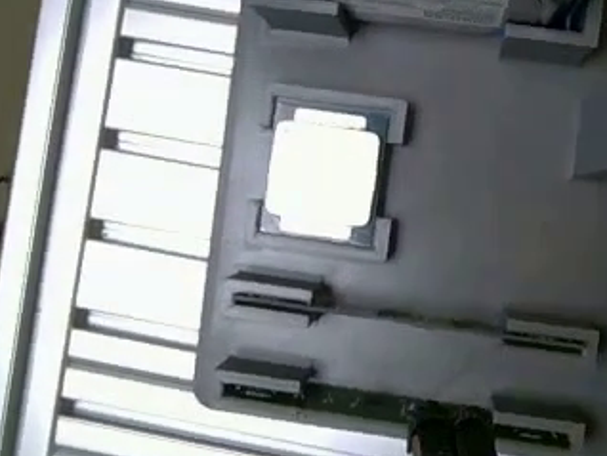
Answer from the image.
Can you tell how far the ram seen at (355, 401) is from the camera, in cm? Number only.
Answer:
29.9
Can you tell how far the spot at pixel (52, 50) is from the camera, in cm? Number only.
Answer:
33.6
Can you tell how far the silver processor seen at (323, 170) is from the camera, in cm? Number only.
Answer:
29.4
Can you tell how far the spot at pixel (144, 199) is from the camera, in cm? Number only.
Answer:
33.2
Can you tell how far the spot at pixel (445, 271) is from the camera, in cm? Number only.
Answer:
30.0
